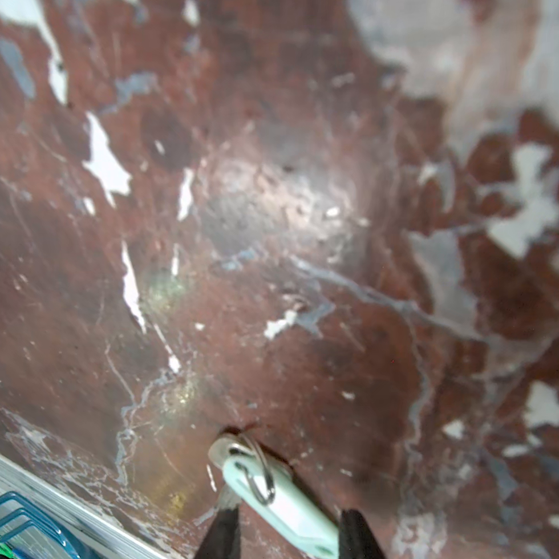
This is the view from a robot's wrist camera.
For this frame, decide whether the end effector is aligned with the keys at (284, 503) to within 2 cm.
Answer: yep
